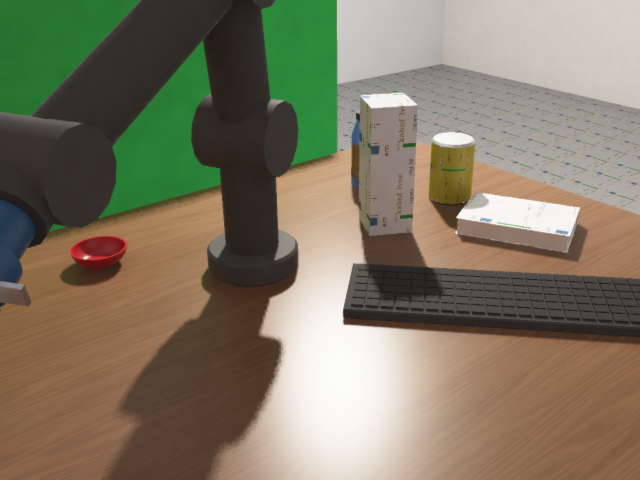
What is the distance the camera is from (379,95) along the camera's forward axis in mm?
1122

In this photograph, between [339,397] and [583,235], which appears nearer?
[339,397]

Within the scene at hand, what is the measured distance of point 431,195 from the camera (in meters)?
1.268

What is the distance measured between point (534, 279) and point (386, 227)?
259 mm

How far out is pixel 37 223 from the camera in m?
0.659

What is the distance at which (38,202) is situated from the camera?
65.0cm

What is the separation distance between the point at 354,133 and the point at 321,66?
46.4cm

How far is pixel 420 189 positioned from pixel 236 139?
0.493 metres

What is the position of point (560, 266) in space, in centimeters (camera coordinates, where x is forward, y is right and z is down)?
(104.8, 34.7, 3.8)

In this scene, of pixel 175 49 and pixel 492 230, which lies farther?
pixel 492 230

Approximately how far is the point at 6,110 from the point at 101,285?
1.579 feet

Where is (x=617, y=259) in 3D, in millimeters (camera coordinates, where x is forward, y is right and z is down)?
(1065, 436, 29)

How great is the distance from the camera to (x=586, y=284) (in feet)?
3.167

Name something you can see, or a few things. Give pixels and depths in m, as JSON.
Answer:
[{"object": "can", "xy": [451, 168], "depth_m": 1.222}, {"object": "bowl", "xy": [98, 251], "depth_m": 1.097}]

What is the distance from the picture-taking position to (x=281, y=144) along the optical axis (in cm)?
95.7

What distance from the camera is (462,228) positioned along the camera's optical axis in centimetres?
114.5

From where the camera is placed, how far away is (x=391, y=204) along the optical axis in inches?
44.53

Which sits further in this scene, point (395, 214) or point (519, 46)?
point (519, 46)
